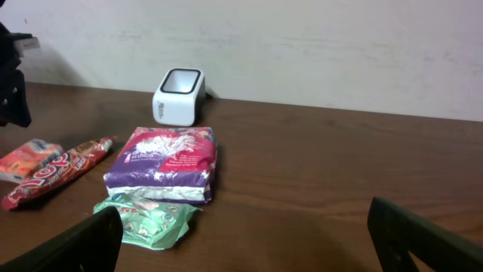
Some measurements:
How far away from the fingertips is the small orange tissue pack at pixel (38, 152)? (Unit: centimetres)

41.1 centimeters

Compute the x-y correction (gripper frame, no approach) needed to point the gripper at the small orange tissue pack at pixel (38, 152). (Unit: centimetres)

30.8 centimeters to the left / 10.6 centimeters down

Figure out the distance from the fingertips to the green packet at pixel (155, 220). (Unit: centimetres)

19.0 centimeters

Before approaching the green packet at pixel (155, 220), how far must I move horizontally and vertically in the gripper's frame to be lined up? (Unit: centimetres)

8.8 centimeters to the left / 11.5 centimeters down

